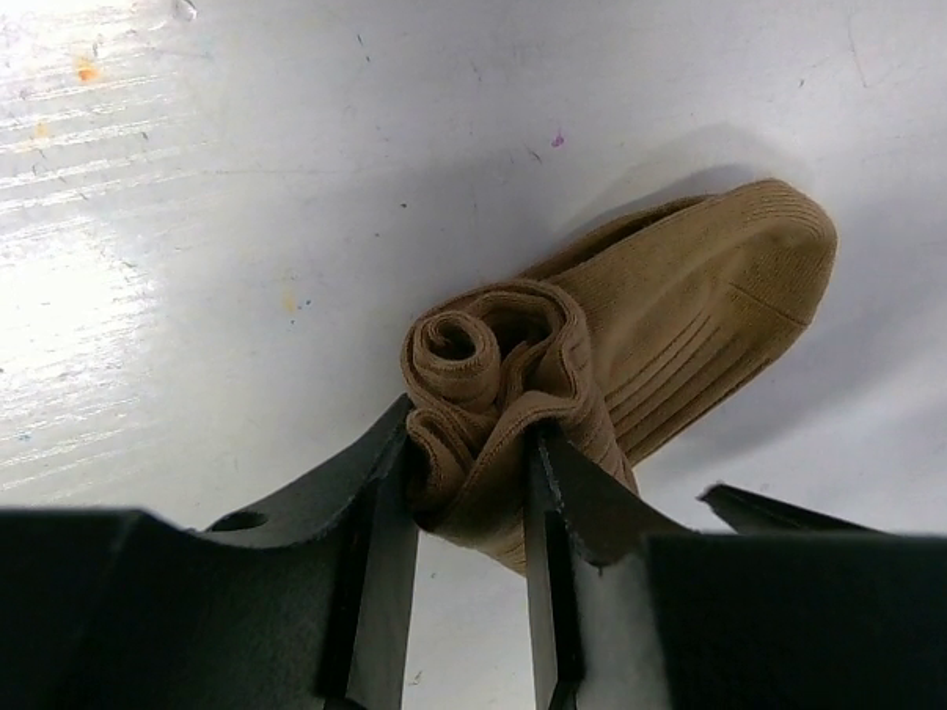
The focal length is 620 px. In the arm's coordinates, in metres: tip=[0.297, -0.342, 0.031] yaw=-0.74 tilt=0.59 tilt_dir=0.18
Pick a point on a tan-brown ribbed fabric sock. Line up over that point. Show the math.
Tan-brown ribbed fabric sock: pixel (683, 311)
Spot straight below the gripper: (475, 410)
Offset right in the image ~ 0.064 m
Offset up in the image ~ 0.013 m
Image right, in the arm's axes = (cos(yaw), sin(yaw)) = (cos(-0.74), sin(-0.74)) = (0.738, -0.674)
Image up, in the arm's axes = (-sin(yaw), cos(yaw)) = (0.674, 0.738)
Move = offset right * image right + offset up * image up = 0.064 * (0.738, -0.674) + 0.013 * (0.674, 0.738) = (0.056, -0.034) m
Target = tip + move = (0.297, -0.342) + (0.056, -0.034) = (0.353, -0.376) m
Distance to move = sqrt(0.056**2 + (-0.034)**2) = 0.066 m
Already lined up (within 0.02 m)? 0.066 >= 0.02, so no
